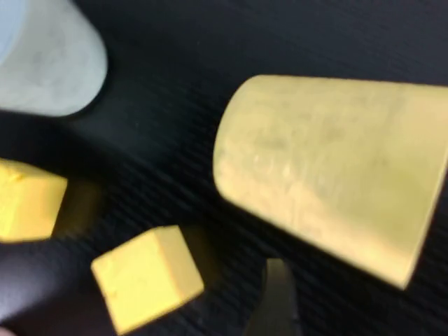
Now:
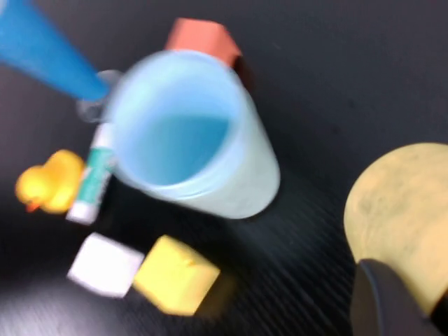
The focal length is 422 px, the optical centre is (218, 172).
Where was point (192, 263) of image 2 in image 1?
[20, 178]
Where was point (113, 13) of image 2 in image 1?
out of view
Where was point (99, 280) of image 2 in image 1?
out of view
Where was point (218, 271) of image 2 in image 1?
[64, 182]
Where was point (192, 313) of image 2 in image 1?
[47, 236]
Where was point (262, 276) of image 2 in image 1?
[115, 171]
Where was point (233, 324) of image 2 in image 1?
[98, 233]
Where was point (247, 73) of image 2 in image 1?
out of view
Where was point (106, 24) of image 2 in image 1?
out of view
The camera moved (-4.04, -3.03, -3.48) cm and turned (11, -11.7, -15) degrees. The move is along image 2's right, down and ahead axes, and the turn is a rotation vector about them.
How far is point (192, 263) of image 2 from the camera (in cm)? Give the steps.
Same point in image 1: (20, 178)
Lens distortion: small
With the camera's turn undone = (20, 178) rotated by (-11, 11.7, 15) degrees = (110, 218)
Parallax in x = 110 - 192 = -82 px
Pixels from centre = 110 - 218 = -108 px
Depth = (focal length · move right - pixels from centre · move ahead) / parallax = (422 · (-4.04) - (-108) · (-3.48)) / (-82) = (-1704.88 - 375.84) / (-82) = -2080.72 / (-82) = 25.4 cm
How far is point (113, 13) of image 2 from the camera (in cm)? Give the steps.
Same point in image 1: out of view, so can't triangulate
Depth by eye ≈ 42.4 cm
